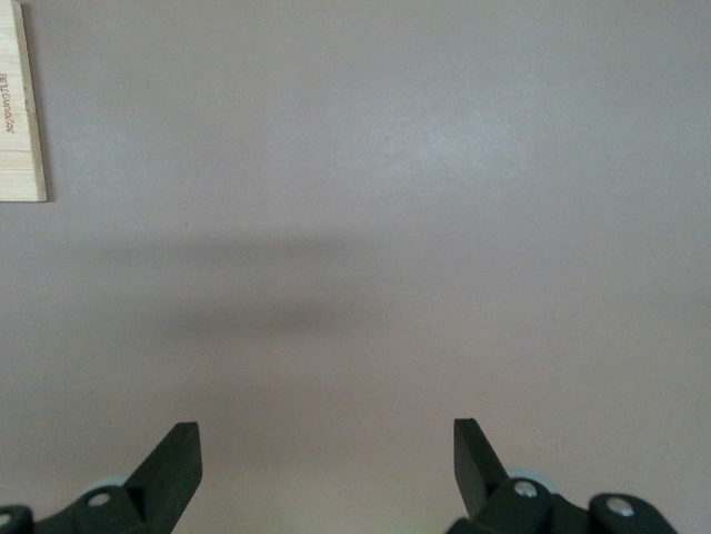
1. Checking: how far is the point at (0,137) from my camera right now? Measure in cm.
approx. 53.6 cm
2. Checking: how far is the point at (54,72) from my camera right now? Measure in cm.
approx. 53.6 cm
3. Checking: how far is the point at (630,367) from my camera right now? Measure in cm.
approx. 59.3 cm
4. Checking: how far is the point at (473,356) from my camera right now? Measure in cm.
approx. 59.6 cm
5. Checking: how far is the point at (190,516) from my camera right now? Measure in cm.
approx. 65.9 cm
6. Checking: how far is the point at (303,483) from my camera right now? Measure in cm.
approx. 64.2 cm
